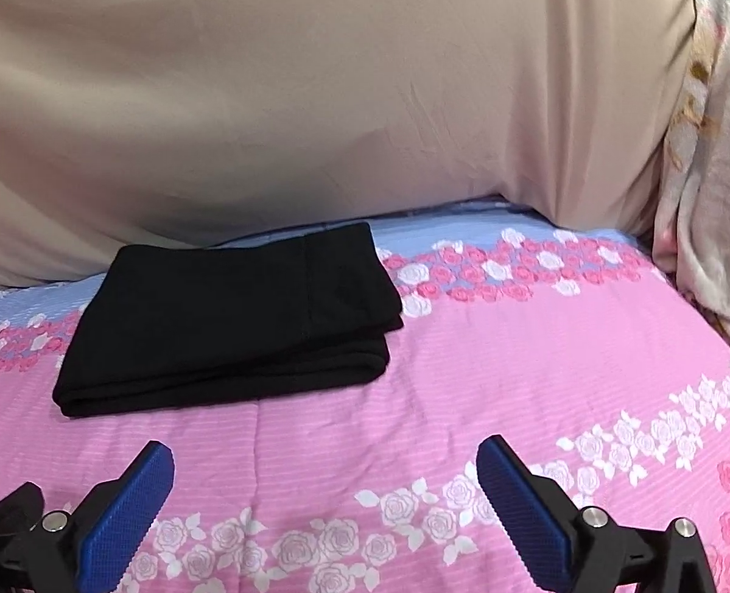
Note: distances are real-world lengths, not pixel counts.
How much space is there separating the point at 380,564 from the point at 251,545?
0.07 m

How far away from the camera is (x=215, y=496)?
19.7cm

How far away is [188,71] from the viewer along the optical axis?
10.46 inches

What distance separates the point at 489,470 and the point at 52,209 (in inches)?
20.75

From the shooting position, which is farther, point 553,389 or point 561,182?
point 561,182

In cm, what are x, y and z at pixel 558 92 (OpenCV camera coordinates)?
(22.9, -24.0, 34.2)

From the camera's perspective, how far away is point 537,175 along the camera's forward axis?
435 millimetres

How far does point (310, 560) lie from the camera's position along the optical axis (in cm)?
16.5

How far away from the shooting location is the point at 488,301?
1.209 ft

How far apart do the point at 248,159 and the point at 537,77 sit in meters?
0.33

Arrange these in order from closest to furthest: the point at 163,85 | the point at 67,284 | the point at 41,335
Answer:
the point at 163,85 → the point at 41,335 → the point at 67,284

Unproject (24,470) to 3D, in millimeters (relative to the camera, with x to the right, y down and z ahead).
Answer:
(-282, 140, 184)

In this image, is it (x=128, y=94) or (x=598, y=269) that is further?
(x=598, y=269)

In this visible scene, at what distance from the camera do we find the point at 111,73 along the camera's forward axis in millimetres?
242

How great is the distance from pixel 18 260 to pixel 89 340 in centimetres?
33.5

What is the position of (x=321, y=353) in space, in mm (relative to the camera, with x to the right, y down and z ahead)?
(-31, 41, 262)

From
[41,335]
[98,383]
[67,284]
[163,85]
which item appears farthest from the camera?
[67,284]

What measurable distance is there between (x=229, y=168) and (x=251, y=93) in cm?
8.6

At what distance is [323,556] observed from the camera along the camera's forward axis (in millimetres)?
167

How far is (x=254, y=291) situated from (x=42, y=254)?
0.39m

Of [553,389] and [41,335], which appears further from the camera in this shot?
[41,335]

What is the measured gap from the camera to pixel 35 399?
0.832 ft

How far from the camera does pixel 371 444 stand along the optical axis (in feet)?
0.77
